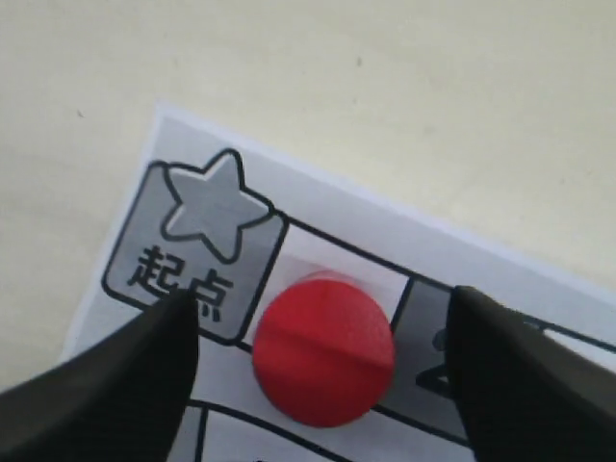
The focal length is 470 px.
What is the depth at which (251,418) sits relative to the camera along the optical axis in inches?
6.40

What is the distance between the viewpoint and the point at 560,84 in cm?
16.1

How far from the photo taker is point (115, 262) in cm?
16.7

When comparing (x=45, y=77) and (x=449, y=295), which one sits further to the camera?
(x=45, y=77)

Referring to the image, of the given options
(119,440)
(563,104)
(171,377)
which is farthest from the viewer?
(563,104)

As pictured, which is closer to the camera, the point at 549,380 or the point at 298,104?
the point at 549,380

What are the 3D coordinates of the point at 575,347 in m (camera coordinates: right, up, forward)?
(0.089, -0.045, 0.158)

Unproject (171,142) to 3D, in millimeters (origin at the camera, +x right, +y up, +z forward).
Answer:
(-47, 24, 167)

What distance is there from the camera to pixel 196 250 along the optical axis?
0.17 meters

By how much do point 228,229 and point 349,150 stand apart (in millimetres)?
50

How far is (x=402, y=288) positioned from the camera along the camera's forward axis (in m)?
0.16

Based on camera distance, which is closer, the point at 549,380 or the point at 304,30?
the point at 549,380

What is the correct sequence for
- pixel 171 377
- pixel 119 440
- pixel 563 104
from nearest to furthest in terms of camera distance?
pixel 119 440, pixel 171 377, pixel 563 104

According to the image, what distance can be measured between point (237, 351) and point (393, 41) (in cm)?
11.9

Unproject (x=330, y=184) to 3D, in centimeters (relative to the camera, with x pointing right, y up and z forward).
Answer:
(0.8, 1.0, 16.4)

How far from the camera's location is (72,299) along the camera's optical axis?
167 mm

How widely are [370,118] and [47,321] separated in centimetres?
13.3

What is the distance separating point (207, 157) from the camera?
16.6cm

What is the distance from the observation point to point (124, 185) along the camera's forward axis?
167 mm

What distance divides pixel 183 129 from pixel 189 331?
0.09 m

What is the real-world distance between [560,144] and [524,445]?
116mm

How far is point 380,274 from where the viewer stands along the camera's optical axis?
162 millimetres

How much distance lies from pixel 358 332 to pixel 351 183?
2.57 inches
